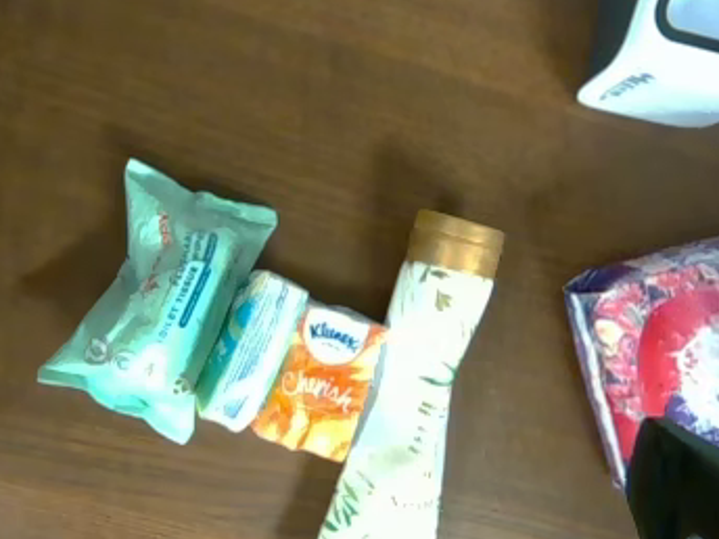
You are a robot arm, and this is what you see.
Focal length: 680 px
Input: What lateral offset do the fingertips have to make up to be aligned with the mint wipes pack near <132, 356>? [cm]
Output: left by 7.8
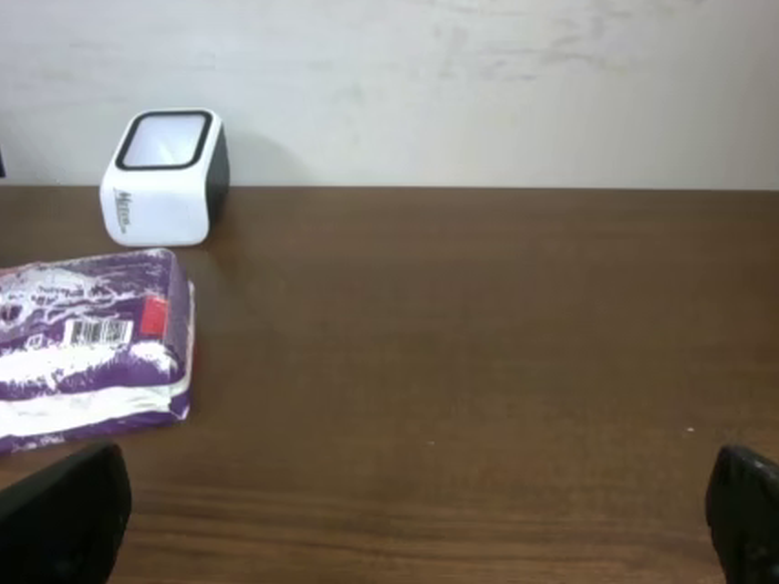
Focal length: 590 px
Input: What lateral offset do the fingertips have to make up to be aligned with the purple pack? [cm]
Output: left by 17.7
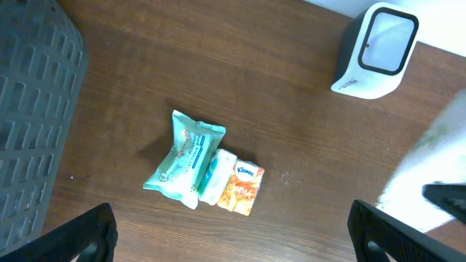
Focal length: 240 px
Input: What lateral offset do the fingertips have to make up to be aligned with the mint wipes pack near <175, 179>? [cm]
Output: left by 7.8
